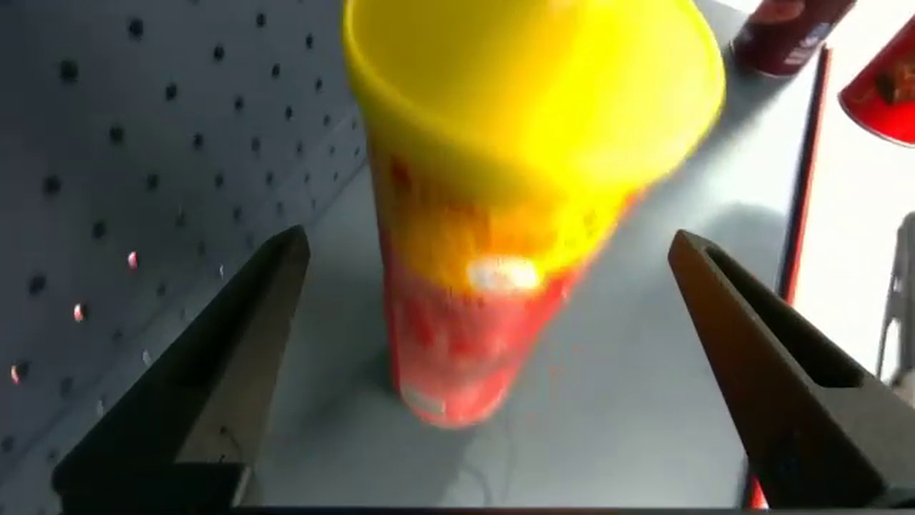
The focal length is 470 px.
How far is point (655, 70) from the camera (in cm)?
8.0
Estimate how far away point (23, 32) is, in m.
0.14
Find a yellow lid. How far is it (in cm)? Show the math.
Position in the image: (569, 86)
Opposite edges: (358, 94), (722, 94)
Size in the image = 722 - 358 = 364 px
Physical size ≈ 6.3 cm
Distance from the camera = focal length * physical size / size in the image = 470 * 6.3 / 364 = 8.1 cm
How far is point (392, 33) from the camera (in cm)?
8.0
